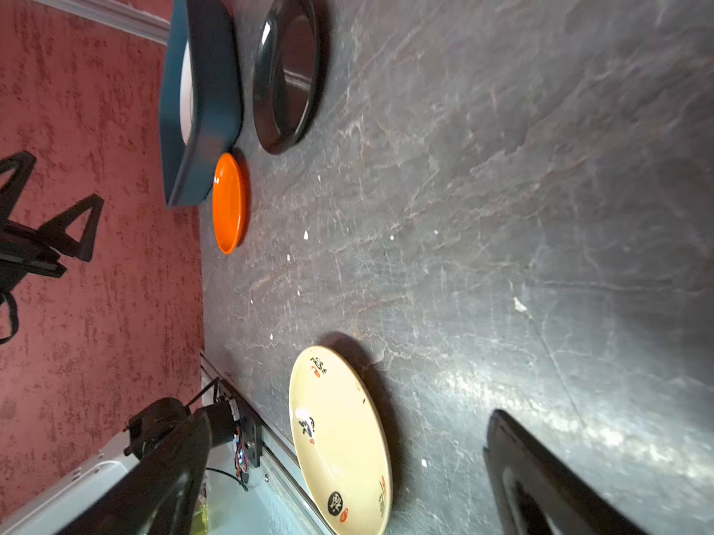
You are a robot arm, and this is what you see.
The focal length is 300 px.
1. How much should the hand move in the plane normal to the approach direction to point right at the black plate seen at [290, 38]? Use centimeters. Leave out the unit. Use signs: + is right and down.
(-5.1, -14.1)
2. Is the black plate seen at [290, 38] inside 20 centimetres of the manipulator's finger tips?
No.
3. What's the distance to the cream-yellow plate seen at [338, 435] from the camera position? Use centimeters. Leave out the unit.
28.2
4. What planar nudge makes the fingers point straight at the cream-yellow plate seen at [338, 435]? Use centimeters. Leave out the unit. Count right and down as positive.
(-0.3, 17.8)
